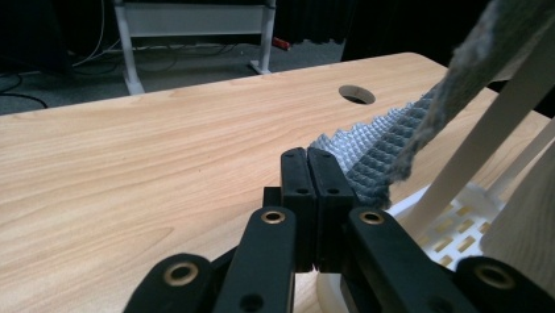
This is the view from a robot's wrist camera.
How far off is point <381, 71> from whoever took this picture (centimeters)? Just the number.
45.1
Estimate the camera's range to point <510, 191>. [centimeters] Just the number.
27.6
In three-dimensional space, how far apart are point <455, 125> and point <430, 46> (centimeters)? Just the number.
107.4
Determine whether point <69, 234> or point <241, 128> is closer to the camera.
point <69, 234>
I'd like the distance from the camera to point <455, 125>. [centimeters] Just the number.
35.8
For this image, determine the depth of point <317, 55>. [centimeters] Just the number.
215.4
